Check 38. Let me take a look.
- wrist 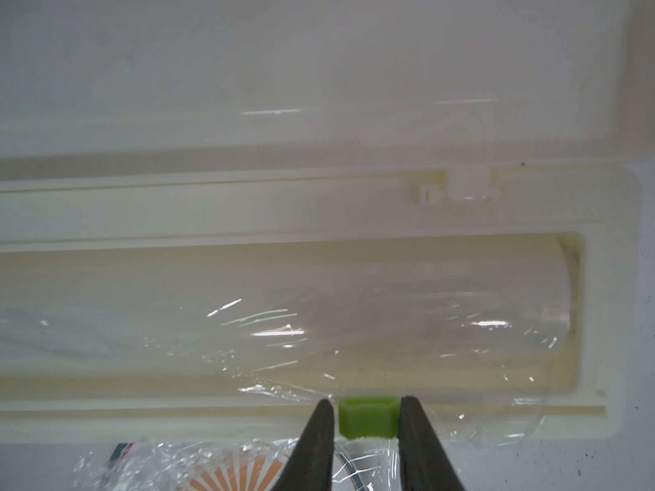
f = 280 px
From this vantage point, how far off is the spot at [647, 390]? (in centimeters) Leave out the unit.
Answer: 15.6
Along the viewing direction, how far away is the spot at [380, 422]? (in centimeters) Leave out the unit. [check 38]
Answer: 8.2
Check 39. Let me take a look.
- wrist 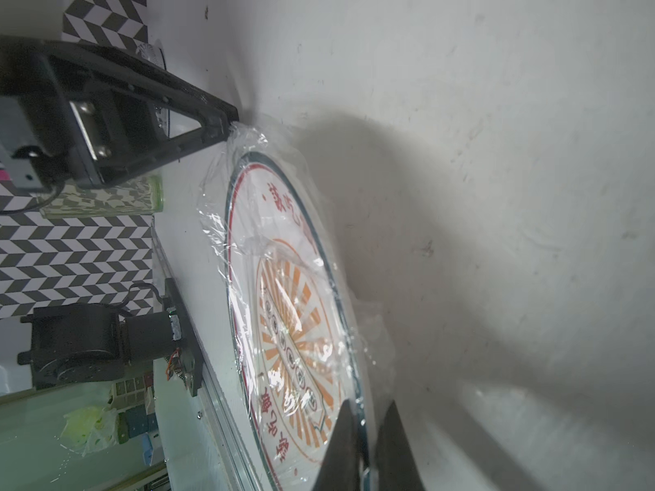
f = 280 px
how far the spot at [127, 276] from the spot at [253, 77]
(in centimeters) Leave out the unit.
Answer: 68.2
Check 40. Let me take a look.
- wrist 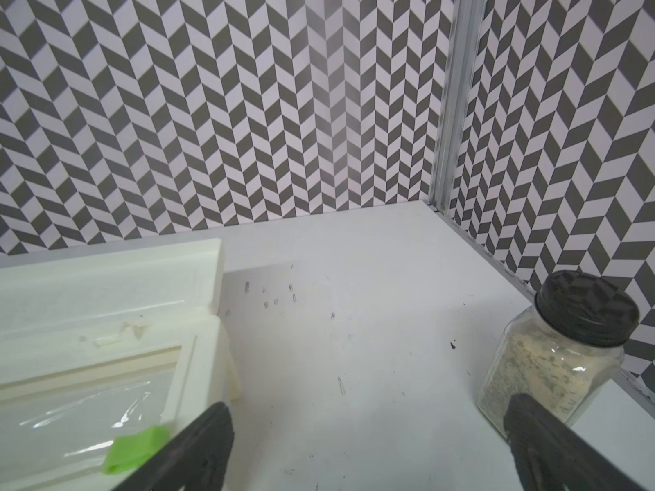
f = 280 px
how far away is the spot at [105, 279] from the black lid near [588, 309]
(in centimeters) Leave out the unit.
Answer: 32.2
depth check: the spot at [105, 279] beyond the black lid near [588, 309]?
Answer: yep
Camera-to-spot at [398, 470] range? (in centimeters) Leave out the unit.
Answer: 18.7
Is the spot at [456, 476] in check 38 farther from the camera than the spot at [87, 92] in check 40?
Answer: nope
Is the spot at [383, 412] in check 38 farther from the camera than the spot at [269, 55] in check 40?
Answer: nope
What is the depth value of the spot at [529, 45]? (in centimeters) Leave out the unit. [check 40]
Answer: 34.7
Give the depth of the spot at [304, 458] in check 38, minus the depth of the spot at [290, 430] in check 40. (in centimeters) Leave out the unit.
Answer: -14.0
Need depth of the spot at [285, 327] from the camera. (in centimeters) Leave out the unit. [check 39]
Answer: 15.8
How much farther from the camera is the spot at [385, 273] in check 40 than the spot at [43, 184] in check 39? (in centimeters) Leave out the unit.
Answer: 21.3
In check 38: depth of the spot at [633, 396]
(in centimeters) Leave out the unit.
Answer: 15.8
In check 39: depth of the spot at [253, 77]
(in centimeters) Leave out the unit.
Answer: 17.1
